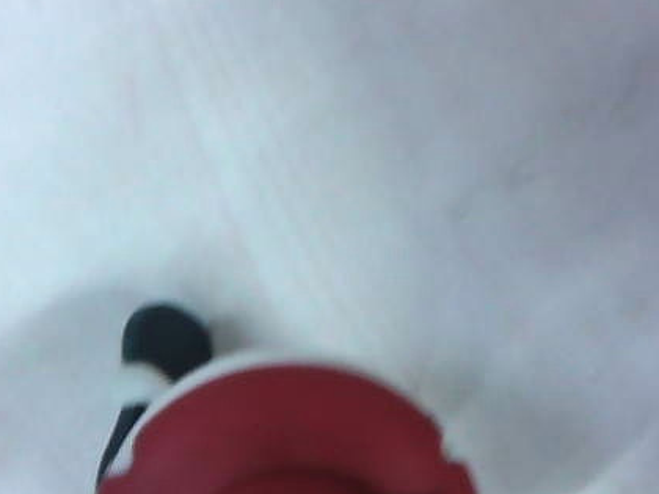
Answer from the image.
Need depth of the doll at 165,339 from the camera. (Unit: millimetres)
It's about 161 mm away.
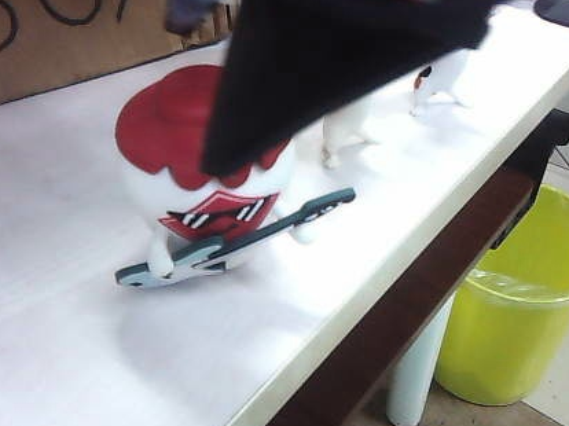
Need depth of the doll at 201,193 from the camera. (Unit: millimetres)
It's about 204 mm away.
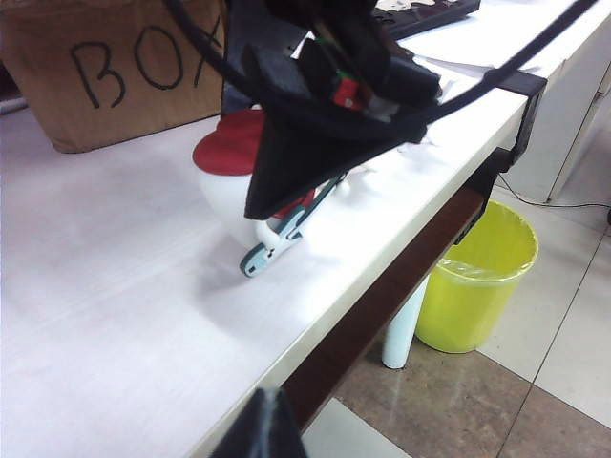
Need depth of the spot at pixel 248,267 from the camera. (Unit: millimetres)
It's about 227 mm away.
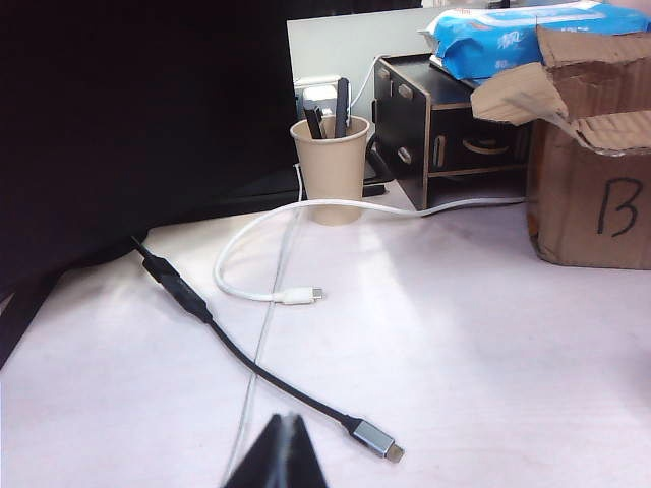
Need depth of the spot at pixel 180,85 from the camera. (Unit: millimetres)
It's about 382 mm away.
